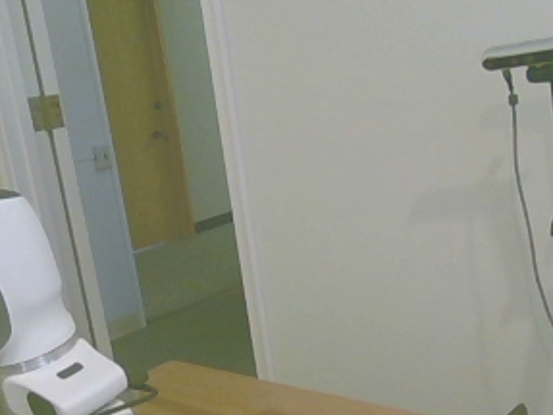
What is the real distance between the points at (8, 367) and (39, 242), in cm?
10.1
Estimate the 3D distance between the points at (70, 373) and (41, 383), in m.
0.023
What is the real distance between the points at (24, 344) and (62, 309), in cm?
4.5
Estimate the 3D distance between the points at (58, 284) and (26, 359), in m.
0.064
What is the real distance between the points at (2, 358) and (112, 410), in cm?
9.3
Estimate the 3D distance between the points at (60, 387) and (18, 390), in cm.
3.6
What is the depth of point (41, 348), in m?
0.594
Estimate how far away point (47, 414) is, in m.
0.582
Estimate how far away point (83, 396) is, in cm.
57.6
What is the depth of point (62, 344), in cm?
60.9
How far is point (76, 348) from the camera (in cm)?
62.1
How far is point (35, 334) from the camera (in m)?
0.592
